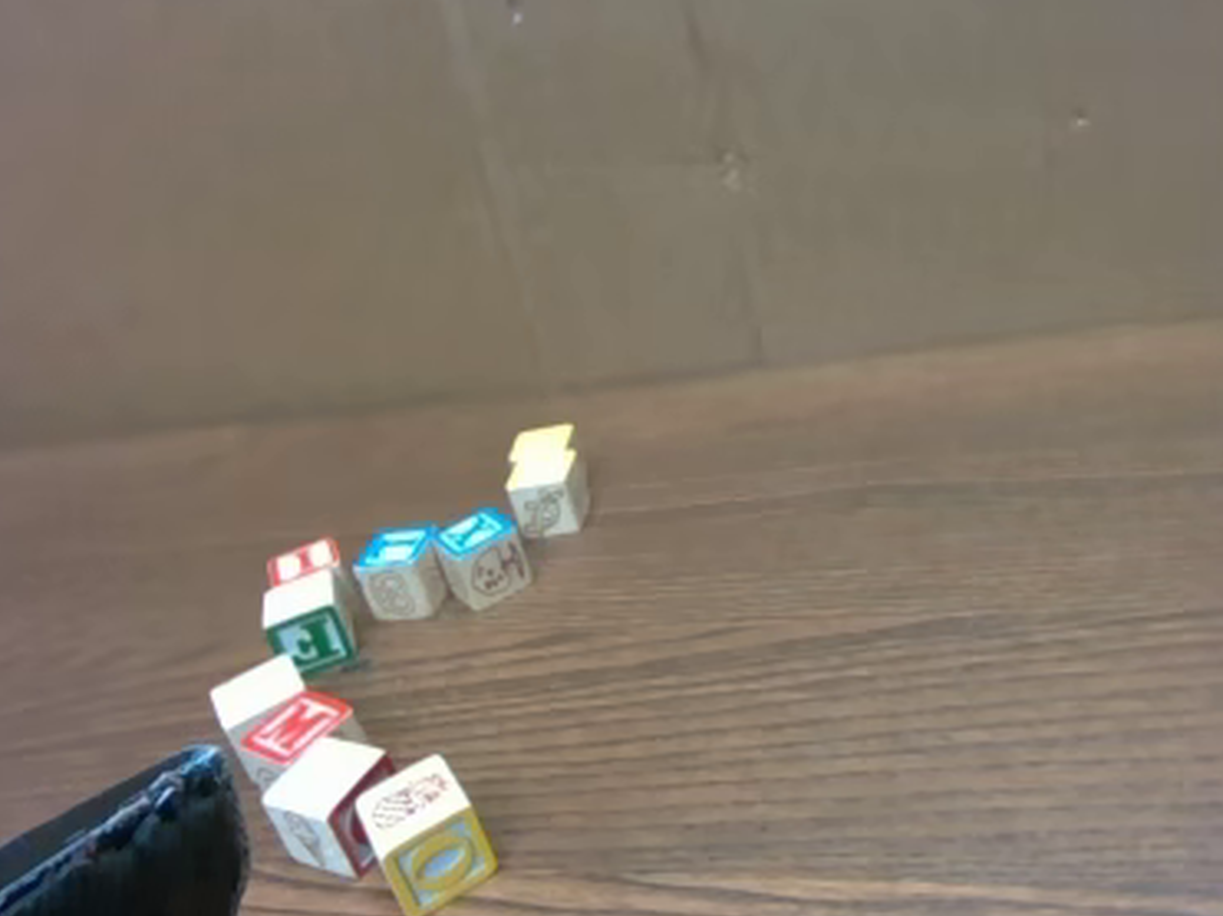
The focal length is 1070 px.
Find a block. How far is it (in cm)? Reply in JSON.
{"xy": [420, 822], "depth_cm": 32.2}
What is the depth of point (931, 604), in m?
0.415
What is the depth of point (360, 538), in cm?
56.3
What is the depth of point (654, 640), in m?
0.429
